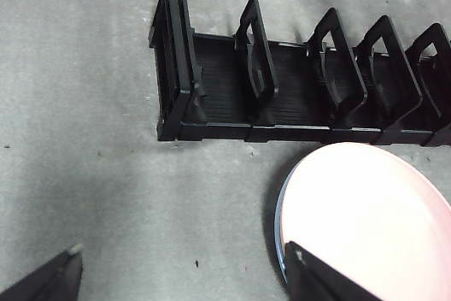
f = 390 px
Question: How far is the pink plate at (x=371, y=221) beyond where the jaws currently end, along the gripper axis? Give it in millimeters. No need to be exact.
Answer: 224

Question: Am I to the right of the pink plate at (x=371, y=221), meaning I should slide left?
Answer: No

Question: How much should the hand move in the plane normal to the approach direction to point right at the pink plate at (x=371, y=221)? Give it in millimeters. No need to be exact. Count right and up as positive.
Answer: [178, -113]

